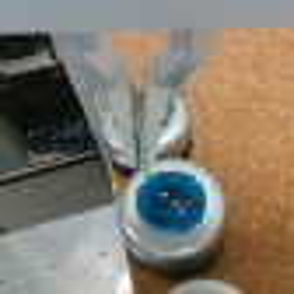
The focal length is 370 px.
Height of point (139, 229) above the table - 3.9 cm
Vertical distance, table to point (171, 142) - 3.4 cm
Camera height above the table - 23.8 cm
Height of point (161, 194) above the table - 4.8 cm
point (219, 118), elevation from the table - 0.0 cm
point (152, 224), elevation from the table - 4.5 cm
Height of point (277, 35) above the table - 0.0 cm
